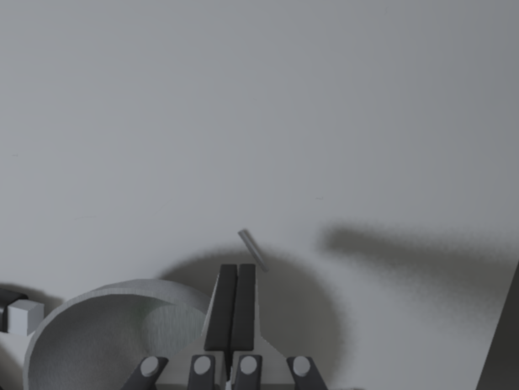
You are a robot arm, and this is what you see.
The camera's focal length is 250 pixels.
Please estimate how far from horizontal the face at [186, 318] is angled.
0°
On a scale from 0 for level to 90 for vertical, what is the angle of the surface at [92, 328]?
54°
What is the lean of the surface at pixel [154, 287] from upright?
12°
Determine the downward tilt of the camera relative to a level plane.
79°
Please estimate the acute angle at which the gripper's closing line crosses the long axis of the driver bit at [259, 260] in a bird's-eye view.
57°
